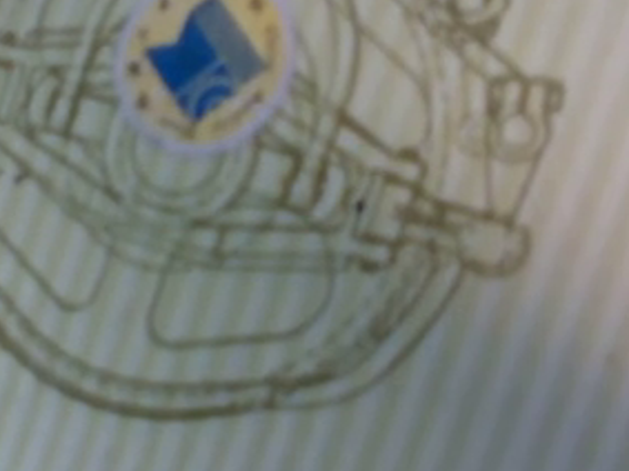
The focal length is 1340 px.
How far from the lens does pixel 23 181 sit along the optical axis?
134 millimetres

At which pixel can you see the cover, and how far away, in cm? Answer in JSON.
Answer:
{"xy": [116, 432], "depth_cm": 12.9}

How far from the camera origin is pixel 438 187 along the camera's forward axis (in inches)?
4.97

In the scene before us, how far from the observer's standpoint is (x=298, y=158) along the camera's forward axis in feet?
0.425

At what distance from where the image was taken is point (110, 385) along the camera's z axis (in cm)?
13.0

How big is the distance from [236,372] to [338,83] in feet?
0.095

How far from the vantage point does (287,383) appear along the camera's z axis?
0.126m

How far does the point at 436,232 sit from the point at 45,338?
4.0 cm

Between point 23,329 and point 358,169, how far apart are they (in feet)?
0.121

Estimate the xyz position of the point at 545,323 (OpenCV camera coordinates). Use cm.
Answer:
(2.0, 0.8, 12.2)

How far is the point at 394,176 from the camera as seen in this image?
0.418 ft

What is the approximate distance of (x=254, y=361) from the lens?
127mm

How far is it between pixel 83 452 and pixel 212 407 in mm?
14

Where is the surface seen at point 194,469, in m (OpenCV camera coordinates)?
(-0.011, 0.022, 0.127)

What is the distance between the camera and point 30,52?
13.6 cm
